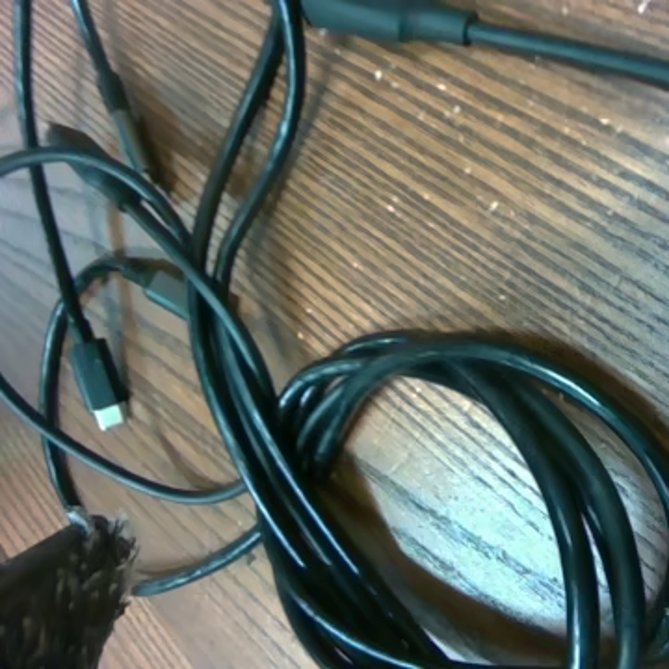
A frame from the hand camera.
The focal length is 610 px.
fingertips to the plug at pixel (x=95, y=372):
0.145 m.
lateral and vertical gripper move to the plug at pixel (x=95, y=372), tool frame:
0.103 m left, 0.022 m down.
